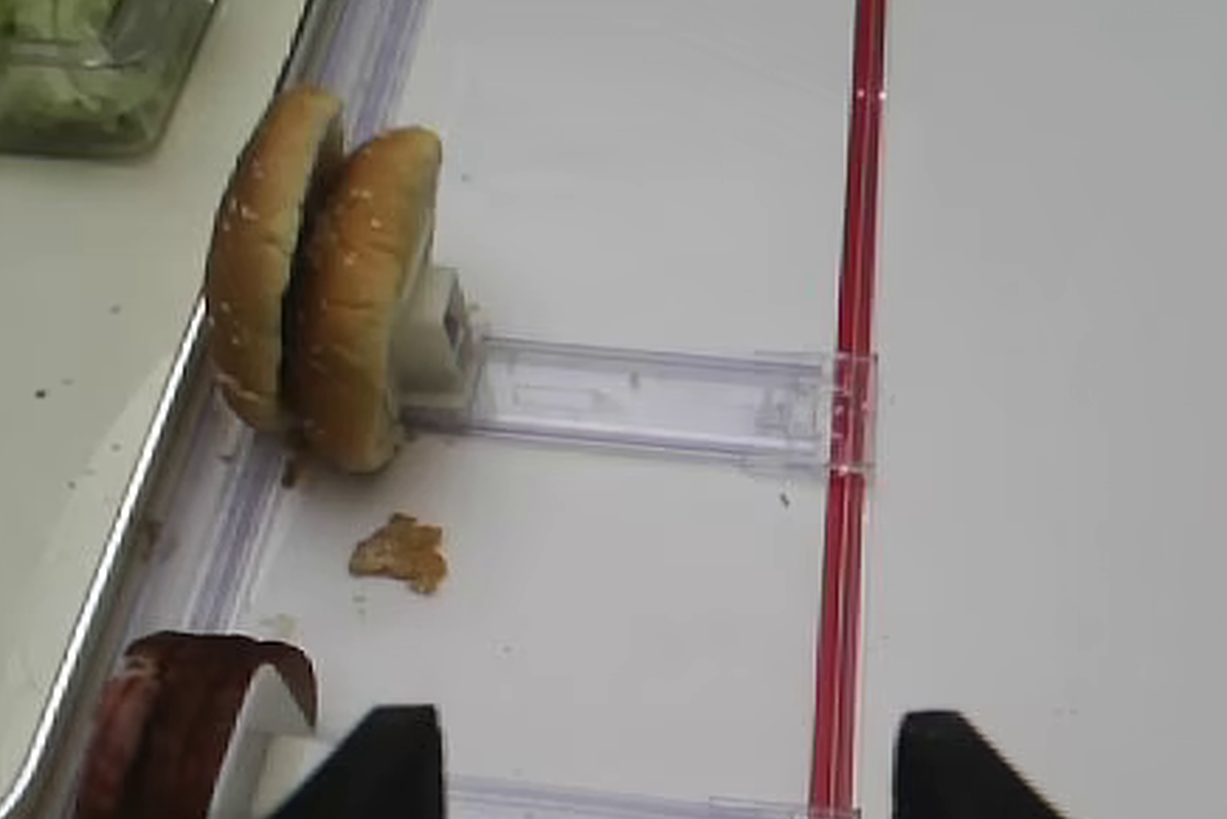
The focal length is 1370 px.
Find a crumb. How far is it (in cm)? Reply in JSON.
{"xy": [403, 550], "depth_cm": 37.0}
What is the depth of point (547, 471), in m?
0.385
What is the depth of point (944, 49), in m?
0.474
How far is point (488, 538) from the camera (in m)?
0.373
